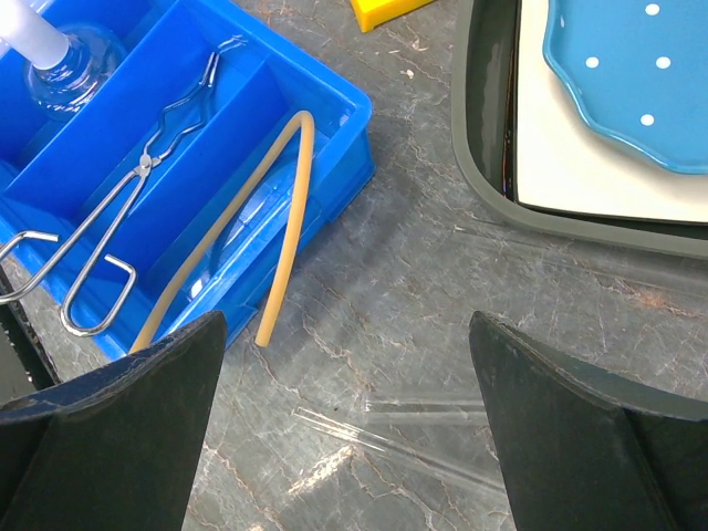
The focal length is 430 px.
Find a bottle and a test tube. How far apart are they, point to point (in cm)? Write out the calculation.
Bottle: at (72, 61), depth ≈ 29.0 cm
Test tube: at (382, 408), depth ≈ 28.7 cm
Gap across the image ≈ 31.4 cm
Depth gap = 29.0 − 28.7 = 0.3 cm
Total distance = √(gap across the image² + depth gap²) = √(31.4² + 0.3²) = 31.4 cm
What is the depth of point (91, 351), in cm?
32.2
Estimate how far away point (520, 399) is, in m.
0.11
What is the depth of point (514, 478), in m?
0.11
